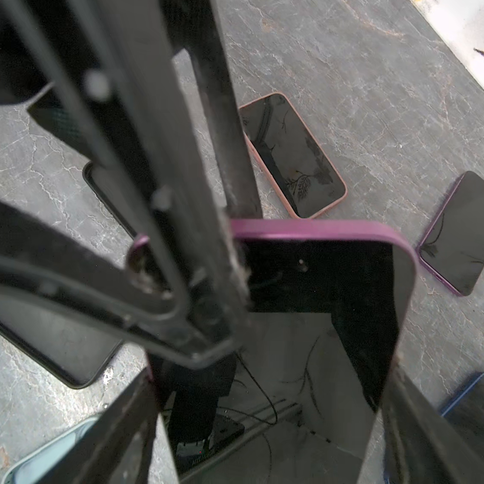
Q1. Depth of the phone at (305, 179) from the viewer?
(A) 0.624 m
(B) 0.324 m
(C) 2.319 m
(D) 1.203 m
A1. (B)

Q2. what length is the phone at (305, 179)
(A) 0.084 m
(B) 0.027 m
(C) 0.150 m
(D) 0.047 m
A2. (C)

